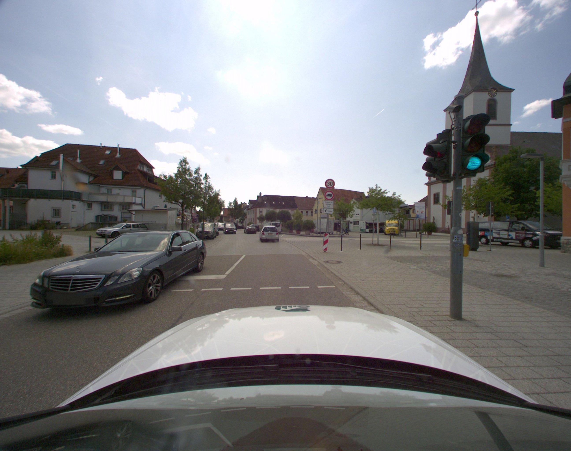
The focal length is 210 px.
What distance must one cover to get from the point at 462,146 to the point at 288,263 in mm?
6481

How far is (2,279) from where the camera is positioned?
19.9 feet

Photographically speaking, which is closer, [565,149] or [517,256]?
[517,256]

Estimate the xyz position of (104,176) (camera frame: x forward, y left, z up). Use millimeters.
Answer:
(34199, 29647, 7553)

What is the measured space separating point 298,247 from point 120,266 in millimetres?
11438

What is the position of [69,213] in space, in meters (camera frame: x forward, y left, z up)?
(27.72, 28.49, 1.31)

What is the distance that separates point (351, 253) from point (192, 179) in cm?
1229

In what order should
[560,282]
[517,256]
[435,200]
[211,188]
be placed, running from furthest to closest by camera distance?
1. [435,200]
2. [211,188]
3. [517,256]
4. [560,282]

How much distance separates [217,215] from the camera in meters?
29.3

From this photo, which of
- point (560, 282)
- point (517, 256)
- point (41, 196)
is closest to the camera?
point (560, 282)

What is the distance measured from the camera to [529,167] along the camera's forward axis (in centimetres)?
2734

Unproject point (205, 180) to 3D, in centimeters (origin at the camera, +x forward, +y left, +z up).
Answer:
(2254, 882, 455)

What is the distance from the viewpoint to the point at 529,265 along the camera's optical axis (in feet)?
26.6

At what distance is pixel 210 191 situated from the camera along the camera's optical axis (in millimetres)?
22495

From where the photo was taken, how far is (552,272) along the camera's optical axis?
682cm

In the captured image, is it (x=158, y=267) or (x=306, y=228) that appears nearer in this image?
(x=158, y=267)

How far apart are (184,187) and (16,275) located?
9.00 meters

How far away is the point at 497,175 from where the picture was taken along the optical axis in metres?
31.3

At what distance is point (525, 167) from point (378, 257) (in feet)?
114

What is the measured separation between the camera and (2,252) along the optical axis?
817 centimetres

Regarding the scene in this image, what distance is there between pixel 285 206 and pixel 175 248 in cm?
6773

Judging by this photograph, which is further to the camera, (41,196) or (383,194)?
(41,196)

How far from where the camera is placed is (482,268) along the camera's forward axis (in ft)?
24.4
